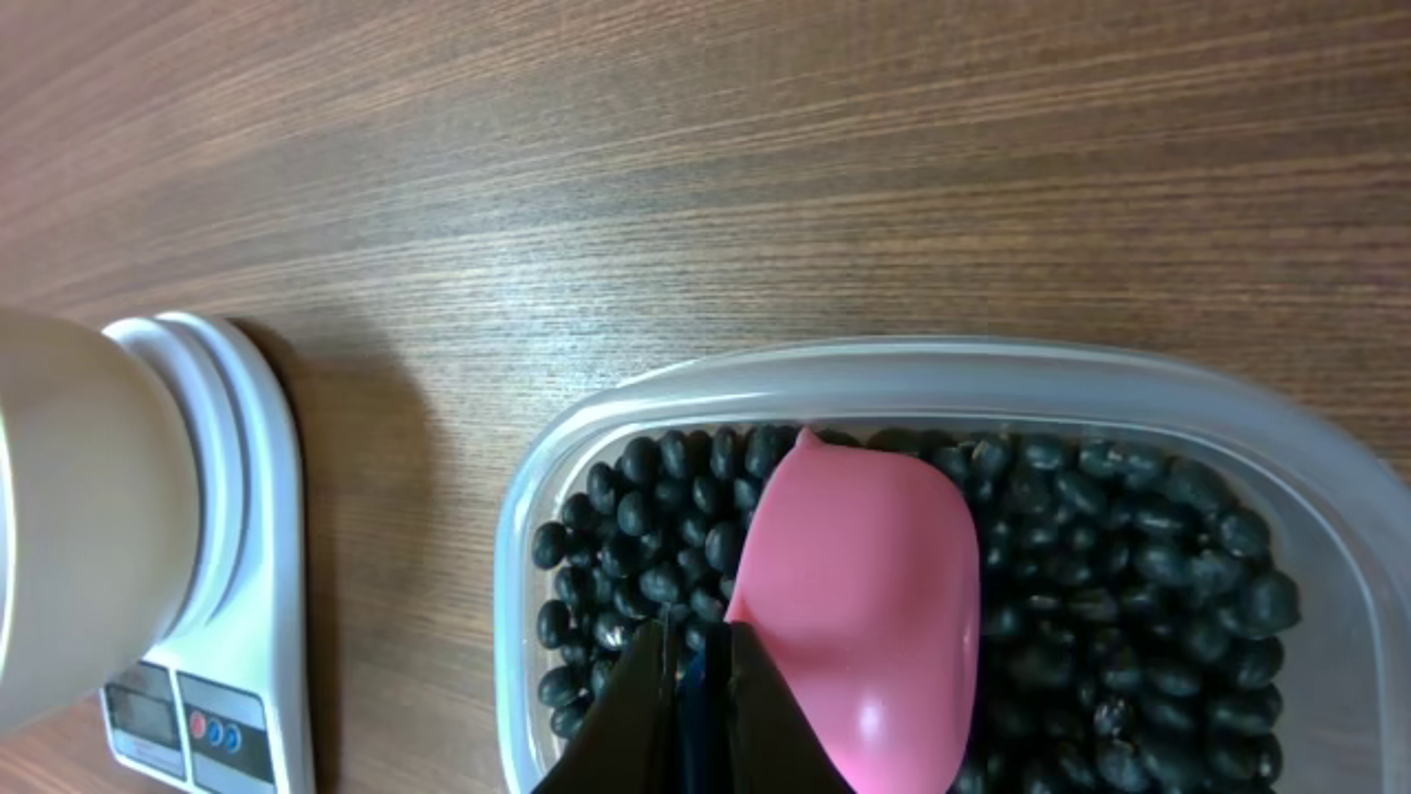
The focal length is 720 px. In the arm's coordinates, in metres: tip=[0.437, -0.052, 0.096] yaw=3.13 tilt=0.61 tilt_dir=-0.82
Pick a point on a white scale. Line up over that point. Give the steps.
White scale: pixel (208, 704)
Where the gripper would land: (877, 526)
Error right in the picture ~ -0.286 m
Error up in the picture ~ -0.101 m
Picture right, in the arm's axes = (cos(yaw), sin(yaw)) = (cos(3.13), sin(3.13)) = (-1.000, 0.012)
Picture up, in the arm's axes = (-sin(yaw), cos(yaw)) = (-0.012, -1.000)
Move = error right * picture right + error up * picture up = -0.286 * (-1.000, 0.012) + (-0.101) * (-0.012, -1.000) = (0.287, 0.098) m
Goal = tip + move = (0.437, -0.052) + (0.287, 0.098) = (0.724, 0.046) m
Length of the move = sqrt(0.287**2 + 0.098**2) = 0.303 m
Lined up already (within 0.02 m)? 0.303 >= 0.02, so no
